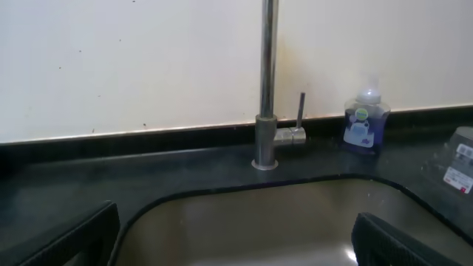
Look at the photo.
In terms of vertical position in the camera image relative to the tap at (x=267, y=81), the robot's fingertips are further down.
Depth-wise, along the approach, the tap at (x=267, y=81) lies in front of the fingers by 29.3 centimetres.
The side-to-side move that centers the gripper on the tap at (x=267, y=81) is 4.2 centimetres to the right.
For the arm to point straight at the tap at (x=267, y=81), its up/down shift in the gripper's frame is 2.6 centimetres down.
